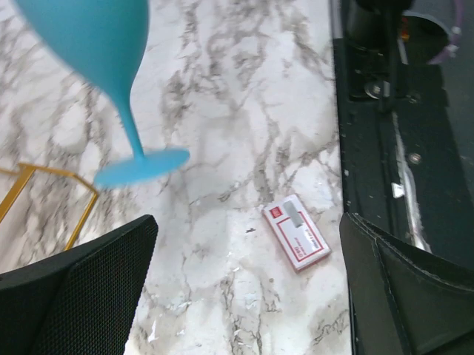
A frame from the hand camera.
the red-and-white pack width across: 4 cm
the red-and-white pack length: 7 cm
